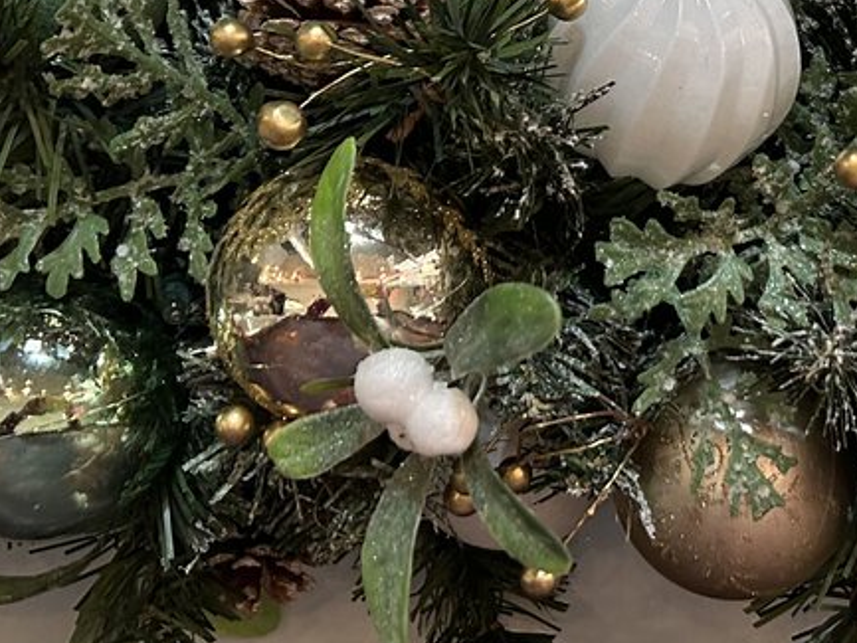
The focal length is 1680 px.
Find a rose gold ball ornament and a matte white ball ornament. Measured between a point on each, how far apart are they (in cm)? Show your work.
Rose gold ball ornament: at (299, 307), depth ≈ 45.0 cm
Matte white ball ornament: at (679, 56), depth ≈ 45.1 cm
Gap across the image ≈ 12.2 cm
Depth gap = 45.1 - 45.0 = 0.1 cm
Distance = √(gap across the image² + depth gap²) = √(12.2² + 0.1²) = 12.2 cm
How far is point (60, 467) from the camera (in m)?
0.48
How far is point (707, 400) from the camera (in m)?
0.48
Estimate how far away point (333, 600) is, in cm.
57.7
